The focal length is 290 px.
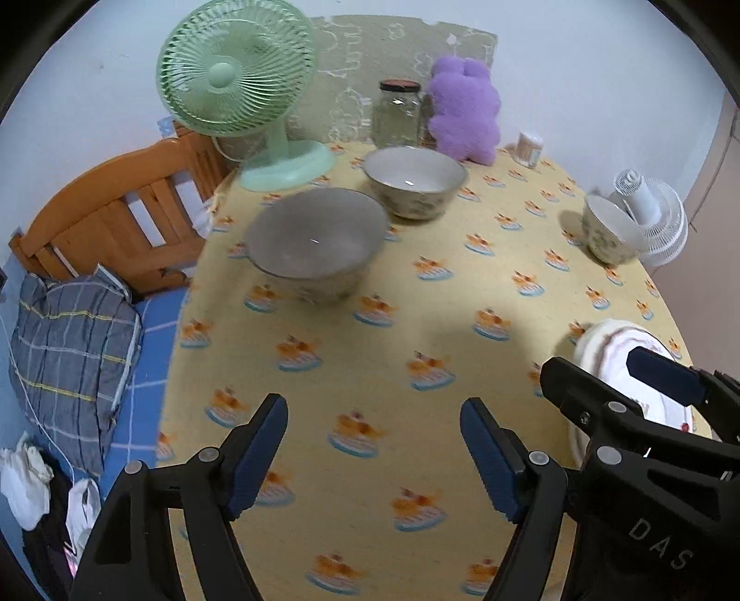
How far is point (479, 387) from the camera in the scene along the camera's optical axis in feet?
0.76

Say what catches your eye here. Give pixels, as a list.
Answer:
- pillow (70, 361)

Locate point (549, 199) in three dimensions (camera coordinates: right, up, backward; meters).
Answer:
(0.317, 0.222, -0.404)

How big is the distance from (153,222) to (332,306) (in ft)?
2.02

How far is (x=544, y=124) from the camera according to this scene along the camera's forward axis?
0.46 metres

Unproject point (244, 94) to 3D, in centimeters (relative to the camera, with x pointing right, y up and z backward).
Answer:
(-15.0, 26.6, -22.4)

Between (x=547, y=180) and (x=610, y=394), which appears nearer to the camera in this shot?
(x=610, y=394)

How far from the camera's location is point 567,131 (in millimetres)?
463

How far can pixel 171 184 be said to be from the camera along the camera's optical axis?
464mm

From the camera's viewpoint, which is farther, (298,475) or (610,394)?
(298,475)

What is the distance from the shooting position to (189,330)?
0.25m

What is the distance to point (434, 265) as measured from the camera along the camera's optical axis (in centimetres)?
30.3

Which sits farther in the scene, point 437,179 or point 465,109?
point 465,109

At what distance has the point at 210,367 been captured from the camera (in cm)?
23.4

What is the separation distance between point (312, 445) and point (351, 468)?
0.04m

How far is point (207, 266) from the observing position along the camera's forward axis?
300mm

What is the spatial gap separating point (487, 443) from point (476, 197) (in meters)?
0.40

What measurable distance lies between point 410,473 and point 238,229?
349mm
